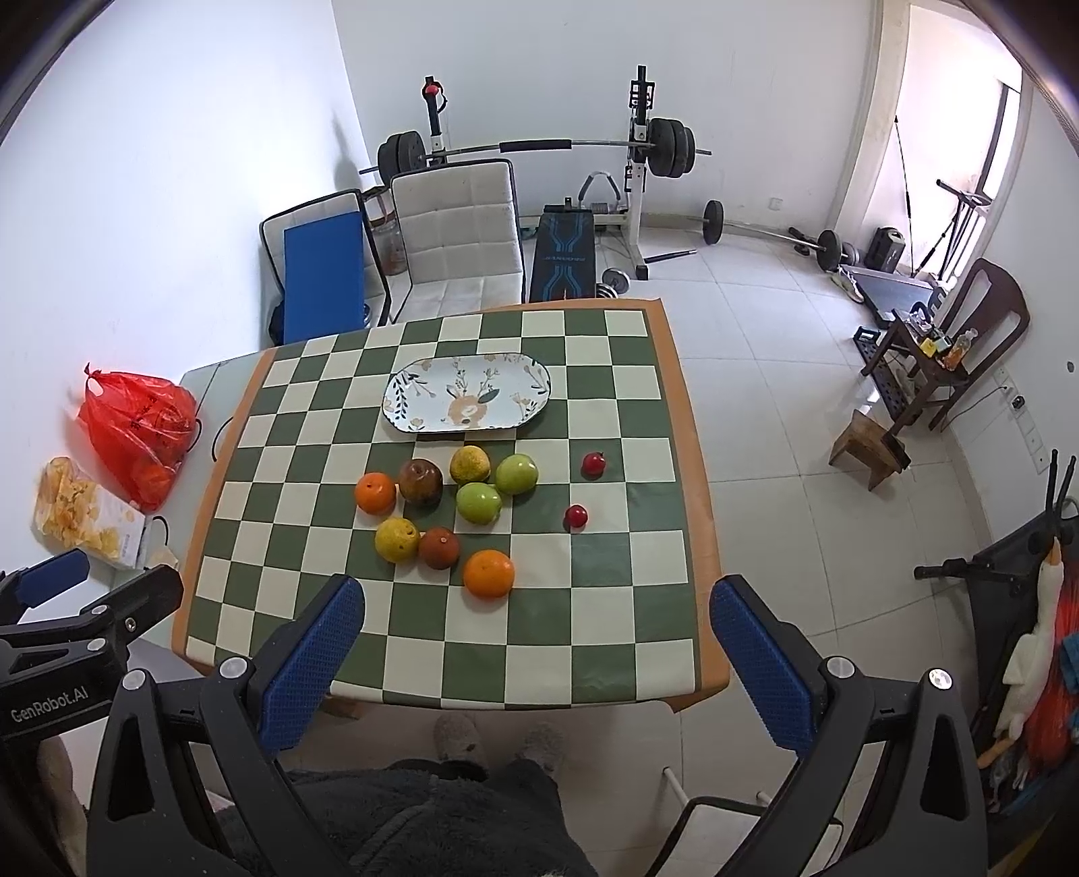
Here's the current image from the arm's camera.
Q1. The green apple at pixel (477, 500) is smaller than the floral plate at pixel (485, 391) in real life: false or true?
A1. true

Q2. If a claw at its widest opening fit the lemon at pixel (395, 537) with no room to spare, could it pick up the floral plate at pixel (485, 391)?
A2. no

